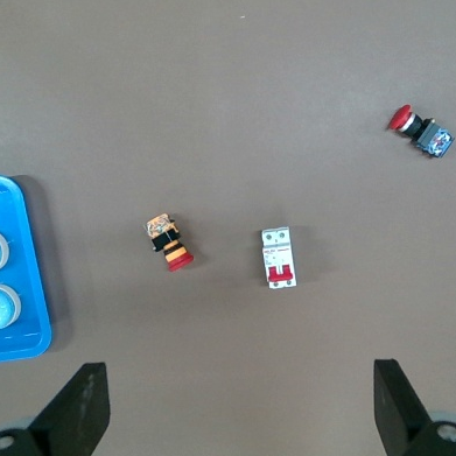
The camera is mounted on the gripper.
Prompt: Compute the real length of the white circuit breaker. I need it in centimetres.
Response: Maybe 7.6 cm.

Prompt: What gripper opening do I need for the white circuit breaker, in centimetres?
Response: roughly 3.8 cm

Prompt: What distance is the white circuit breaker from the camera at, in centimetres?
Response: Somewhere near 59.5 cm.

